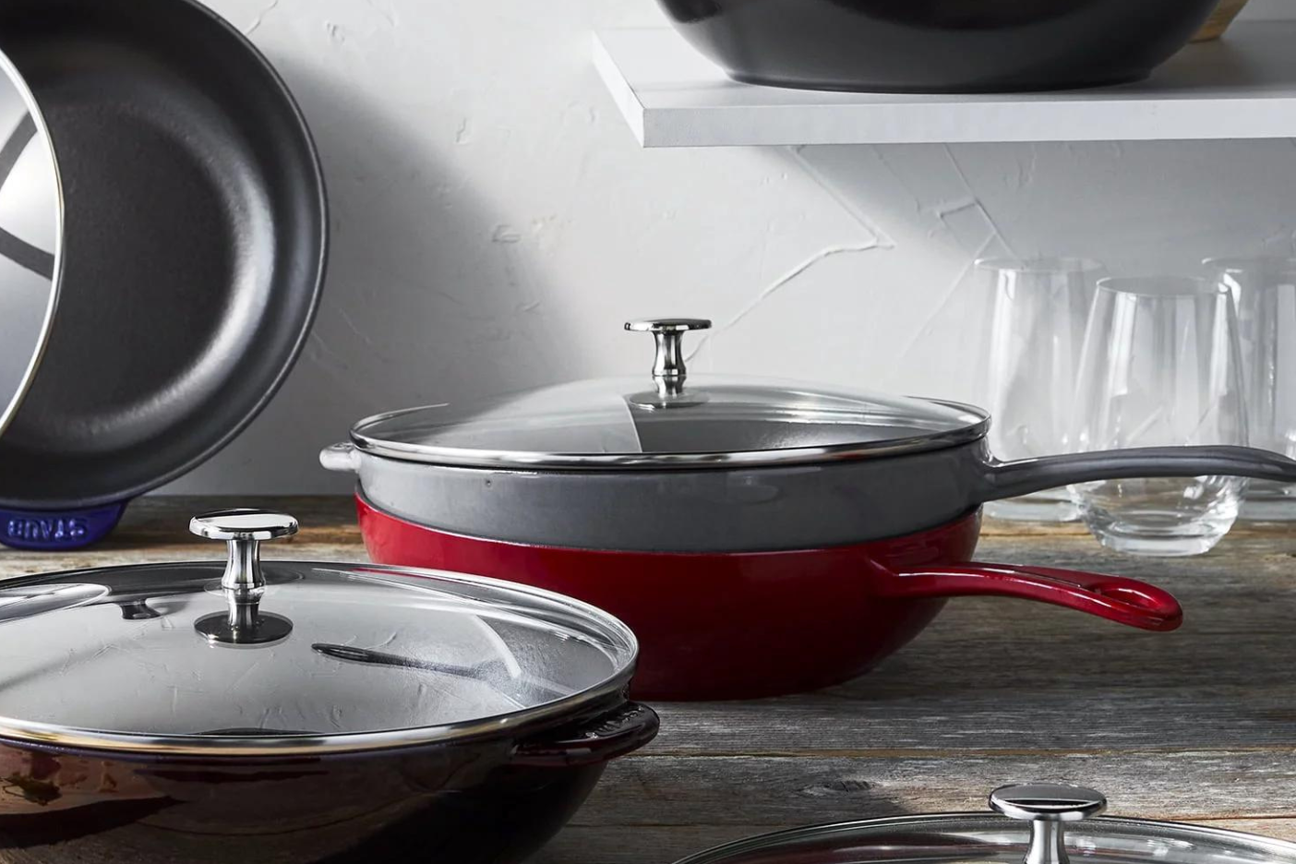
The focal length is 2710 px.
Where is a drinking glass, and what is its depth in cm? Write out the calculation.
Position in the image: (1160, 403)
Edge pixels: (1160, 552), (1163, 275)
Apparent size = sqrt((1163 - 1160)^2 + (552 - 275)^2) = 277 px
True size ≈ 13.7 cm
Depth = focal length * true size / apparent size = 2710 * 13.7 / 277 = 134.0 cm
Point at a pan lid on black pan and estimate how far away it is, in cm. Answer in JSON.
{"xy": [247, 654], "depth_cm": 91.6}
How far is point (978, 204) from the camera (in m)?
1.420
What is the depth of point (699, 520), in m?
1.077
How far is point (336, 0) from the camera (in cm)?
141.0
